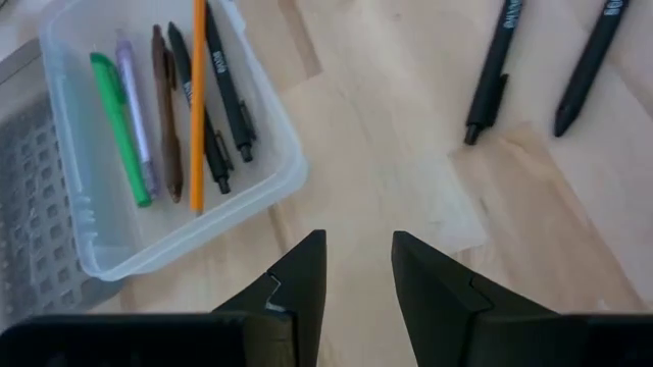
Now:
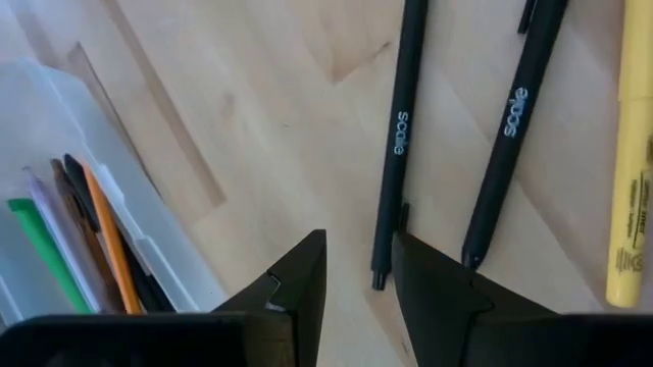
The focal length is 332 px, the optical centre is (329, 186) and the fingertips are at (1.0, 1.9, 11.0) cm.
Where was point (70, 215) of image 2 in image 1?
[155, 73]
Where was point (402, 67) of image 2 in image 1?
out of view
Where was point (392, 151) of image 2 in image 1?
[502, 25]
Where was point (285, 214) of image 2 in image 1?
[382, 82]
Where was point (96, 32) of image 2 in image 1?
out of view
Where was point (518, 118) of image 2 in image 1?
[621, 1]
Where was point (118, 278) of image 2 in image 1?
[191, 135]
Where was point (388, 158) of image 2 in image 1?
[498, 29]
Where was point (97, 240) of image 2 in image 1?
[171, 96]
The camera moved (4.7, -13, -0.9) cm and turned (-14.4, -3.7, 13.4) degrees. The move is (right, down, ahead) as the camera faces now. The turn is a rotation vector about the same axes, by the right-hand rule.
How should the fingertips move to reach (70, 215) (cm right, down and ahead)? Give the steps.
Match in image 1: (155, 73)
Lens distortion: small
Corrected for the turn = (155, 73) rotated by (14.4, 3.7, -13.4) degrees = (132, 23)
Shift in y = 23 - 215 = -192 px
Pixels from centre = 23 - 186 = -163 px
Depth = (focal length × move down - pixels from centre × move ahead) / shift = (332 × (-13) - (-163) × (-0.9)) / (-192) = (-4316 - 146.7) / (-192) = -4462.7 / (-192) = 23.2 cm
Right of the camera ≈ -18.3 cm
Down from the camera ≈ 2.1 cm
Offset = (right, down, depth) - fingertips = (-18.3, 2.1, 23.2) - (1.0, 1.9, 11.0) = (-19.3, 0.2, 12.2) cm
Between the fingers? no
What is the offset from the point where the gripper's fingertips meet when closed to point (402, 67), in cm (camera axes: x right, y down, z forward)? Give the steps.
Match in image 1: out of view, so can't triangulate
Depth ≈ 14.6 cm
Right of the camera = (x - centre x) × depth / focal length = (402 - 329) × 14.6 / 332 = 3.2 cm
Down from the camera = (y - centre y) × depth / focal length = (67 - 186) × 14.6 / 332 = -5.2 cm
Offset = (right, down, depth) - fingertips = (3.2, -5.2, 14.6) - (1.0, 1.9, 11.0) = (2.2, -7.1, 3.6) cm
Between the fingers? no
